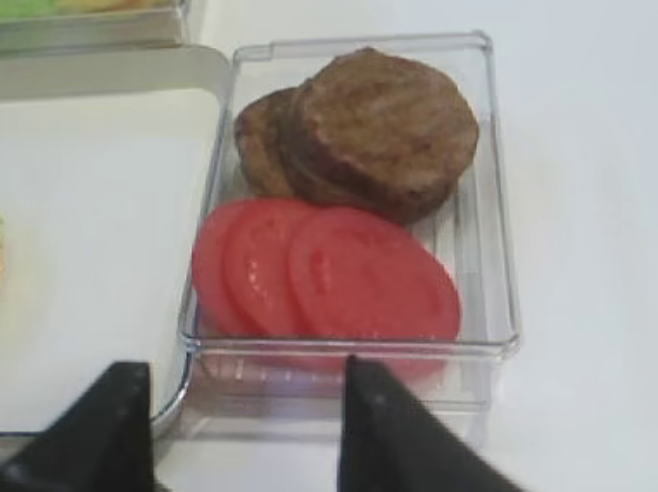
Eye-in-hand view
Tell me the width of the brown patty located at <379, 125> in the real world. No need to be exact. 9 centimeters.
depth from camera for the brown patty located at <379, 125>
No need to be exact. 40 centimeters.
